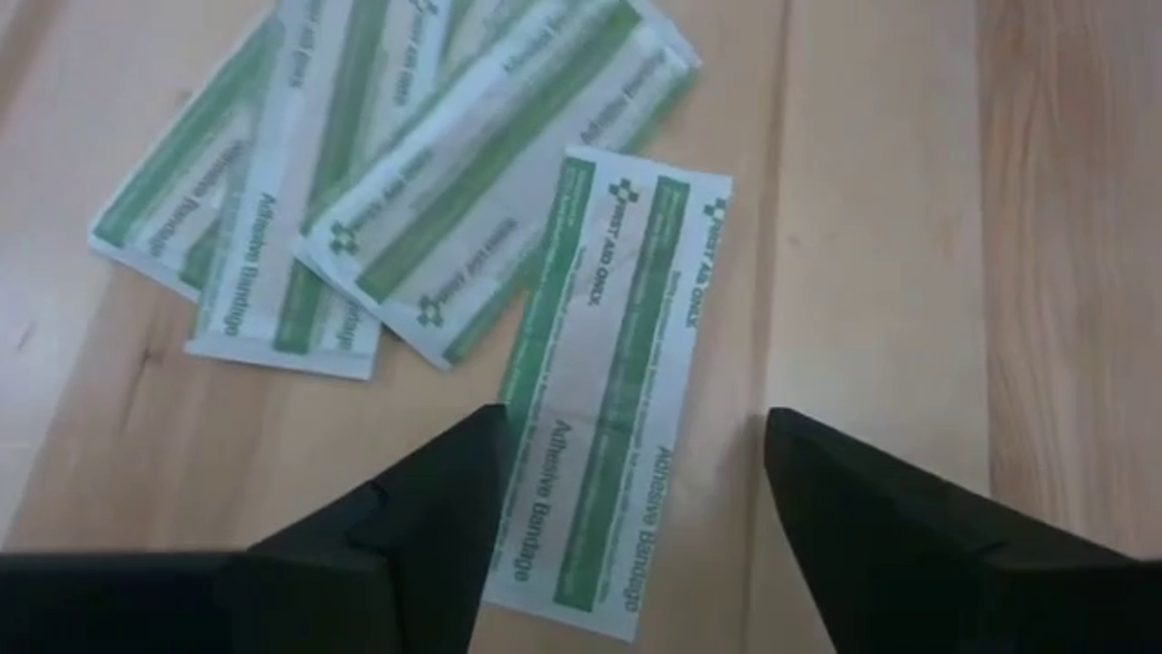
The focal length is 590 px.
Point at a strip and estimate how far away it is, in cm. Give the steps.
Pixel: (607, 380)
Edges: (547, 617), (645, 161)
Span in the image = sqrt((645 - 547)^2 + (617 - 161)^2) = 466 px
True span ≈ 9.1 cm
Depth = focal length * true span / span in the image = 590 * 9.1 / 466 = 11.5 cm
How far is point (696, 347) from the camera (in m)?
0.116
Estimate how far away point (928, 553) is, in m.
0.064
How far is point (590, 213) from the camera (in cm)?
12.2
